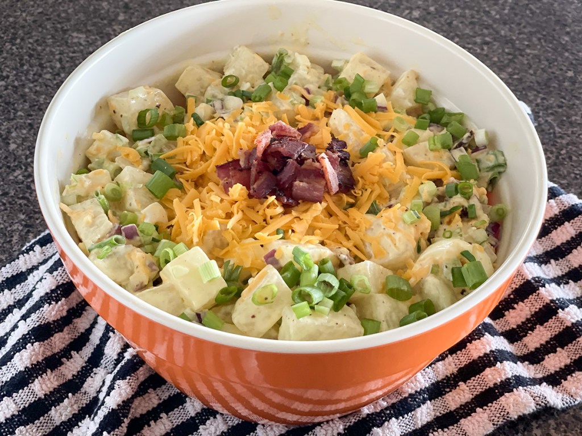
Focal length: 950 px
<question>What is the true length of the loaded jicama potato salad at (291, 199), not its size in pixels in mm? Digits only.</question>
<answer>185</answer>
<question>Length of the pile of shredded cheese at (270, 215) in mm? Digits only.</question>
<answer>122</answer>
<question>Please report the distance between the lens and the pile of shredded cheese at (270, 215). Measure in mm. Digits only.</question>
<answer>387</answer>
